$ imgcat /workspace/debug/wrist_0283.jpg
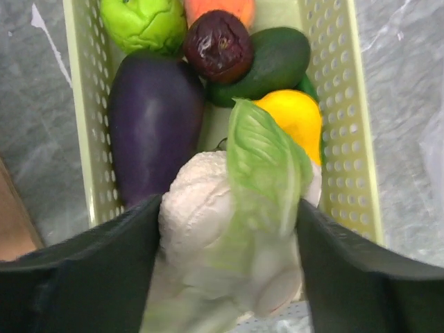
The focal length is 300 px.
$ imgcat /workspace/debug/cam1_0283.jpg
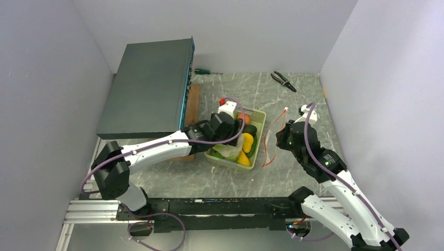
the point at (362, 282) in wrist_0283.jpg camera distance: 6 cm
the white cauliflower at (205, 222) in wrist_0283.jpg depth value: 12 cm
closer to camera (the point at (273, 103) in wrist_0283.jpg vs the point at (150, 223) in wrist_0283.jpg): The point at (150, 223) in wrist_0283.jpg
